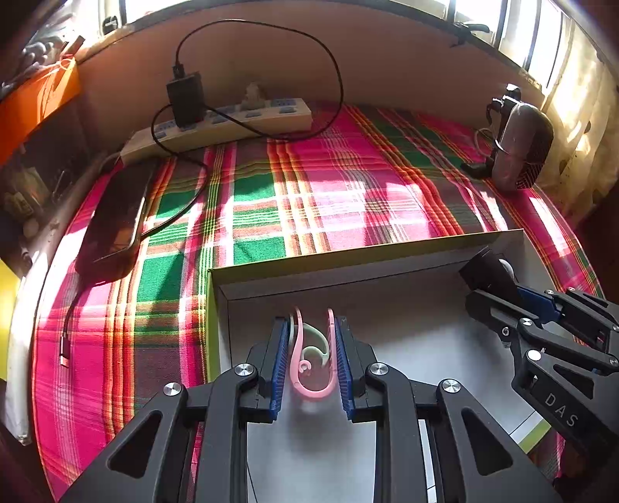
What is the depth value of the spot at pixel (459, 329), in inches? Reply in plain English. Measured from the camera, the spot at pixel (459, 329) is 5.2 inches away.
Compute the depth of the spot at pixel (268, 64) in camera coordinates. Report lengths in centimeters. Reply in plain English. The z-distance from the camera to the spot at pixel (268, 64) is 26.8 centimeters.
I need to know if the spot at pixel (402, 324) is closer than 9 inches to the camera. Yes.
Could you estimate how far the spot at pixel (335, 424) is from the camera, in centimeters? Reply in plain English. Measured from the camera, the spot at pixel (335, 424) is 10.2 centimeters away.
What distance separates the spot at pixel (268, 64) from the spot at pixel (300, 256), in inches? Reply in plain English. The spot at pixel (300, 256) lies at a distance from the spot at pixel (268, 64) of about 13.5 inches.
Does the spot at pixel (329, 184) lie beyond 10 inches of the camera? No.
